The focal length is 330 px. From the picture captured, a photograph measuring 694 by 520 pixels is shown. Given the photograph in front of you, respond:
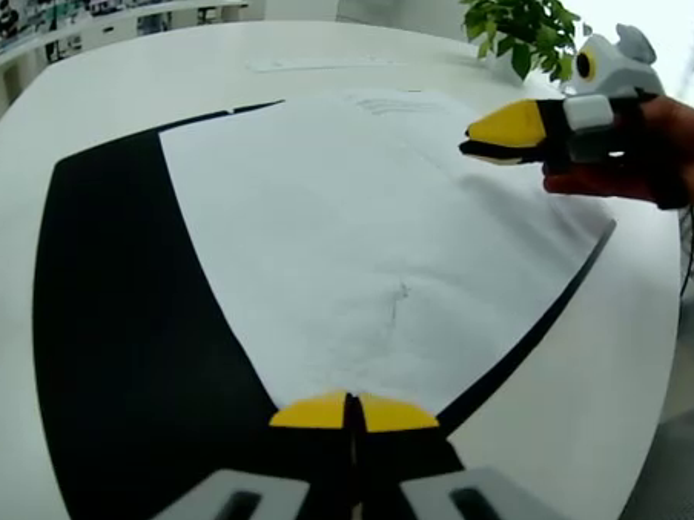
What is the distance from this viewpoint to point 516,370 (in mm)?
146

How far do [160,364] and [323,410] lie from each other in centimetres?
7.7

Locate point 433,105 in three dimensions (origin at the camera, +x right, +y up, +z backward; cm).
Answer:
(10.9, 19.4, -36.3)

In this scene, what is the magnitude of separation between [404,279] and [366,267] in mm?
21

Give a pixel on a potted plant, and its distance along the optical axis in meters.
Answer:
[518, 17], 0.578 meters

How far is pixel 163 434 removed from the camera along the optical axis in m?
0.10

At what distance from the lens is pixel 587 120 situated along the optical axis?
0.471ft

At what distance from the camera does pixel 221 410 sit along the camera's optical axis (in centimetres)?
11.3

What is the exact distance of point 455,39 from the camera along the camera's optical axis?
2.17m

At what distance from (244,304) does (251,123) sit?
0.629ft

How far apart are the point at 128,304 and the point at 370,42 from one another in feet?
2.66

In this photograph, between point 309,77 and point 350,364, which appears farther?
point 309,77

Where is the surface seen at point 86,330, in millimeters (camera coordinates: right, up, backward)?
(-128, -37, -119)

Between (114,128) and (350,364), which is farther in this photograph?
(114,128)

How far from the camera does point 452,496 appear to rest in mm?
54

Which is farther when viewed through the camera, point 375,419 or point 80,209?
point 80,209

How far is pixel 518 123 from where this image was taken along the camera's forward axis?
167 mm

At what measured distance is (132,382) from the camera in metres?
0.11
